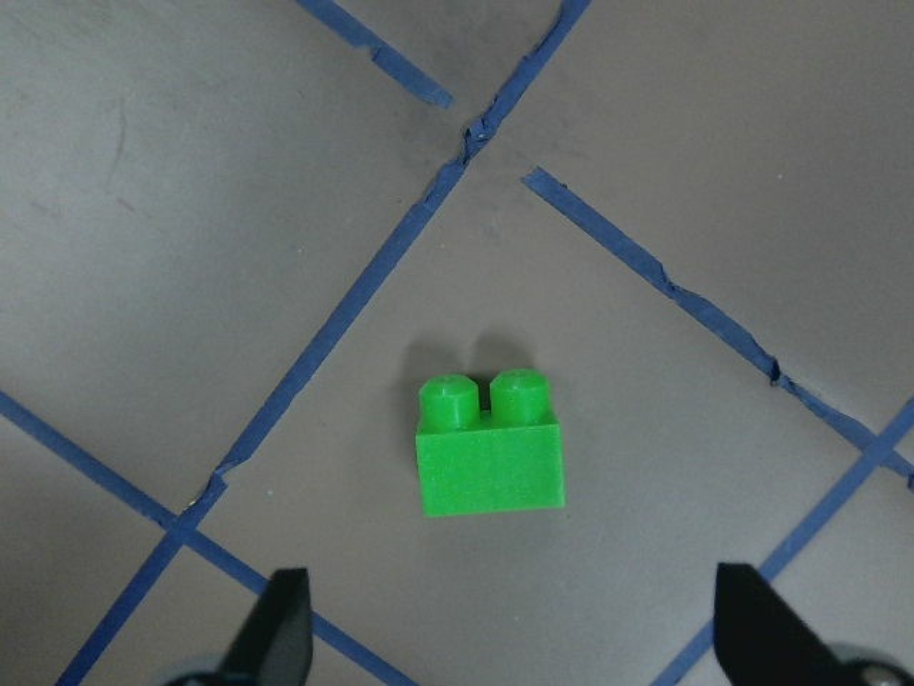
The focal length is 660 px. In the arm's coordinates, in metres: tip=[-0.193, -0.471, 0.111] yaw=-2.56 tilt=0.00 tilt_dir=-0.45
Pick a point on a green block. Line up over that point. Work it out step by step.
Green block: pixel (486, 448)
Spot straight below the gripper: (491, 462)
Offset right in the image: about -0.002 m
Offset up in the image: about 0.006 m
Image right, in the arm's axes = (cos(yaw), sin(yaw)) = (cos(-2.56), sin(-2.56)) = (-0.836, -0.549)
Image up, in the arm's axes = (-sin(yaw), cos(yaw)) = (0.549, -0.836)
Move = offset right * image right + offset up * image up = -0.002 * (-0.836, -0.549) + 0.006 * (0.549, -0.836) = (0.005, -0.004) m
Goal = tip + move = (-0.193, -0.471) + (0.005, -0.004) = (-0.188, -0.475) m
Length of the move = sqrt(0.005^2 + (-0.004)^2) = 0.006 m
Already lined up (within 0.02 m)? 0.006 < 0.02, so yes
